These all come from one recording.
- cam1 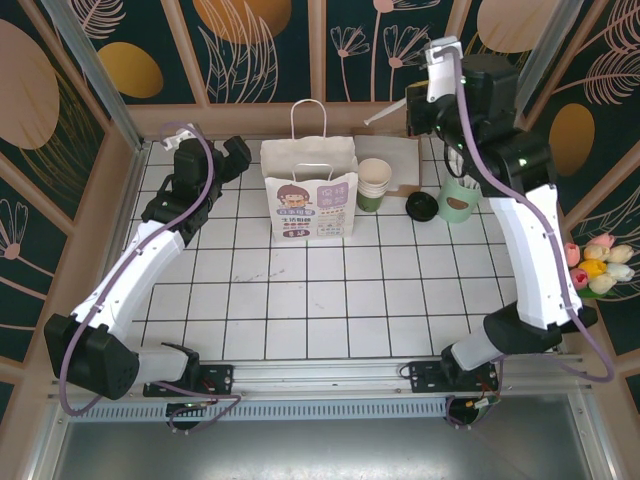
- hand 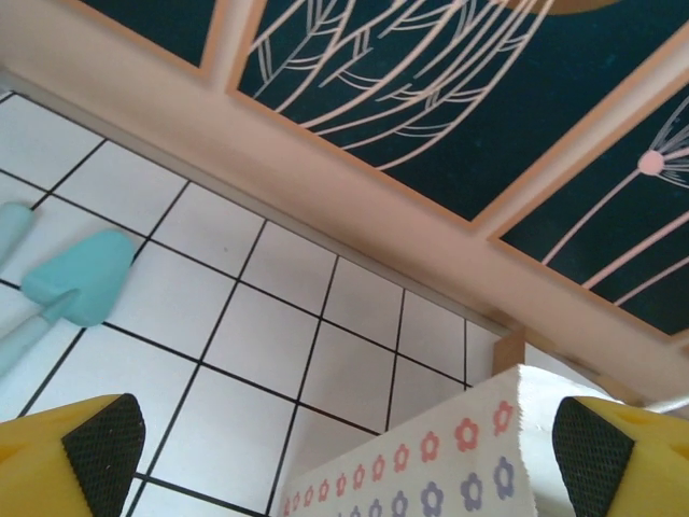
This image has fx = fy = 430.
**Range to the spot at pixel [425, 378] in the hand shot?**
Approximately 0.496 metres.

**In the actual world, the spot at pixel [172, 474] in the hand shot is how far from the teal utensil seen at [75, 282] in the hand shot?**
Approximately 0.181 metres.

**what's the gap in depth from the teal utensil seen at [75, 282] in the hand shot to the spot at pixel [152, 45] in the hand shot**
Approximately 0.067 metres.

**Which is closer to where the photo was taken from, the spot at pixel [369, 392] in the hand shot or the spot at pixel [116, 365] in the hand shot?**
The spot at pixel [116, 365] in the hand shot.

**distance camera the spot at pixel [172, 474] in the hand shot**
Approximately 0.330 metres.

